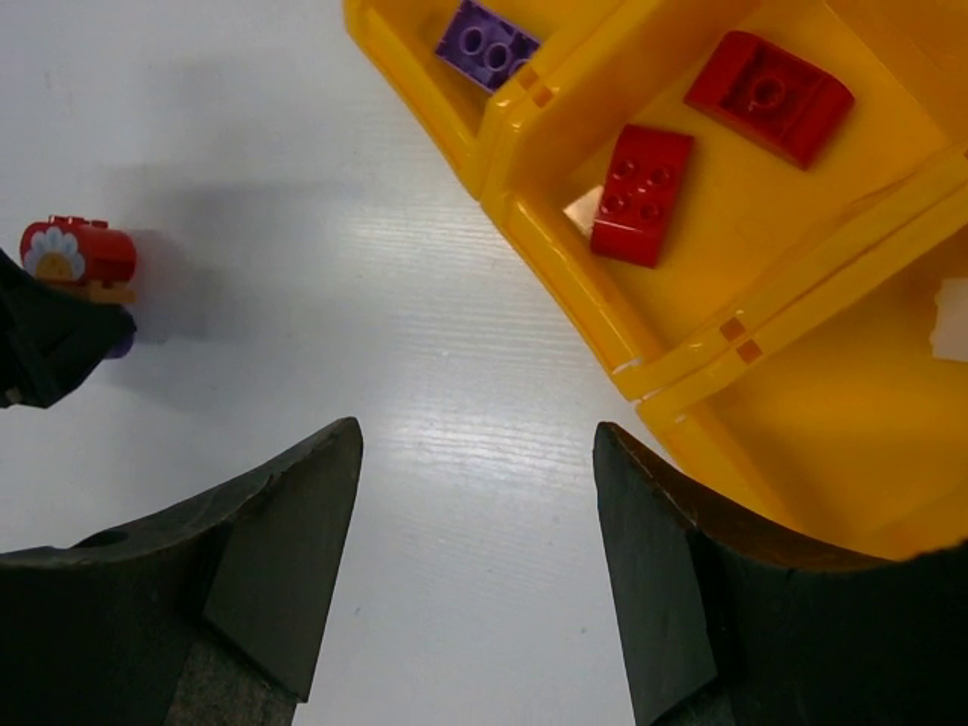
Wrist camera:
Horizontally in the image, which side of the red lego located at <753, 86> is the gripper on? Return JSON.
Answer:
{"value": "left"}
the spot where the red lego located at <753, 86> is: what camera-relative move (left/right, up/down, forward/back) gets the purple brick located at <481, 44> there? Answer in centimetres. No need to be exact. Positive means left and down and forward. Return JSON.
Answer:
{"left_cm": -11, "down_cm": 4, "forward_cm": -4}
